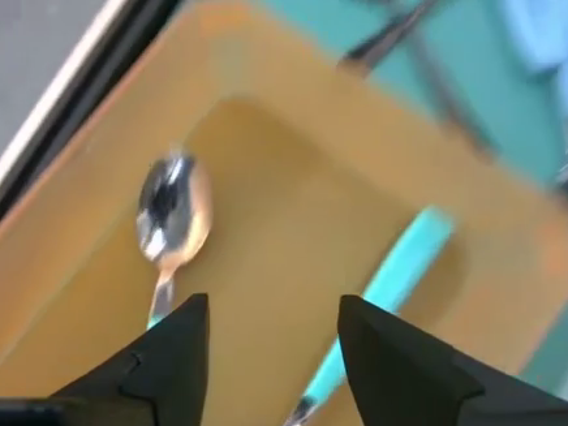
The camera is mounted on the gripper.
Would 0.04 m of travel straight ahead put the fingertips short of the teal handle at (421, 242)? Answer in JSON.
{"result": true}

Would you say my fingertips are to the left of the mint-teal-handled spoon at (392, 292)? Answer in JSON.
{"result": true}

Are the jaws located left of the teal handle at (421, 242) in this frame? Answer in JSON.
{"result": true}

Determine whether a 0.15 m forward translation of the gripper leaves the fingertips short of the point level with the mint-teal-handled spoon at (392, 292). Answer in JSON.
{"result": false}

